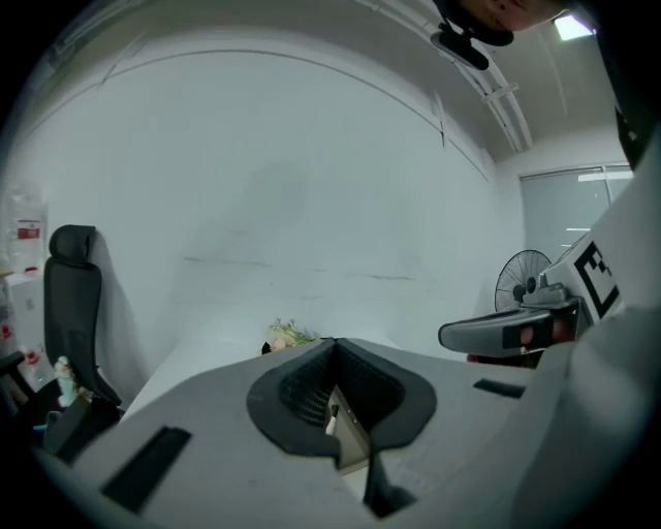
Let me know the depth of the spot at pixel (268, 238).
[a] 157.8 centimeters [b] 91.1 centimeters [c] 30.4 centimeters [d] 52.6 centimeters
d
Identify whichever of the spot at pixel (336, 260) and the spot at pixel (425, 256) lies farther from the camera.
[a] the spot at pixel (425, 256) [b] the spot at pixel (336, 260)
a
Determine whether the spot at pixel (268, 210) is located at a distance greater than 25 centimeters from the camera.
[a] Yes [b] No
a
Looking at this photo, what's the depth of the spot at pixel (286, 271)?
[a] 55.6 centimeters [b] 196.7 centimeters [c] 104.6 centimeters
a
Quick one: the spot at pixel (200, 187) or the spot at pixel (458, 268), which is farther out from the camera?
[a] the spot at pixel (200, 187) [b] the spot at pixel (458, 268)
b
